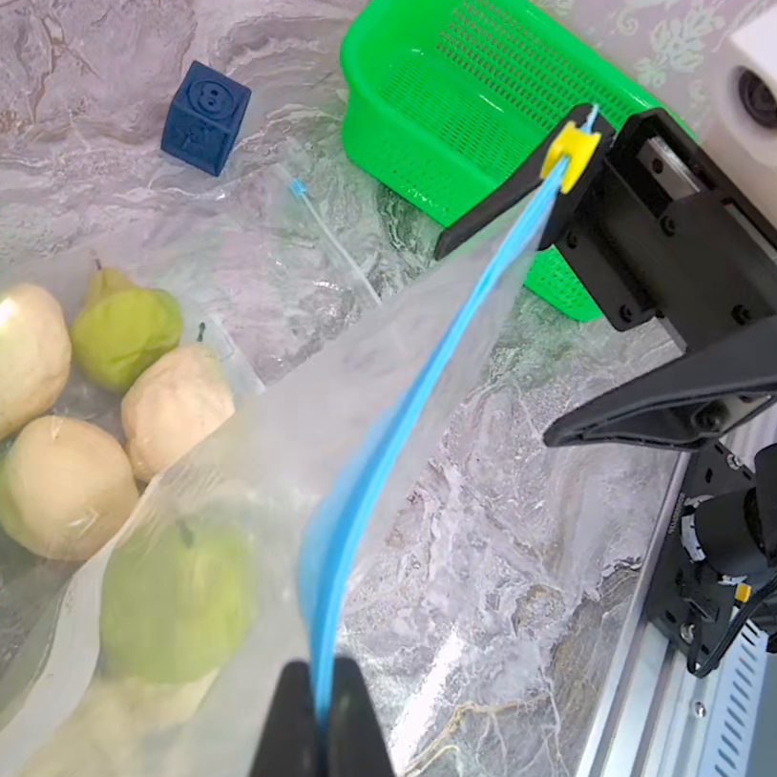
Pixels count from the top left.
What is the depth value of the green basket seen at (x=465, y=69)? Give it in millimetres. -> 720 mm
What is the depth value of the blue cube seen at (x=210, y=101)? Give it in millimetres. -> 519 mm
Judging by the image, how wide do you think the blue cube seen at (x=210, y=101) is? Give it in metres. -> 0.06 m
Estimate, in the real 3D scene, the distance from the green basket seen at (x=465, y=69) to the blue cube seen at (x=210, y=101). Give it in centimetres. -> 34 cm
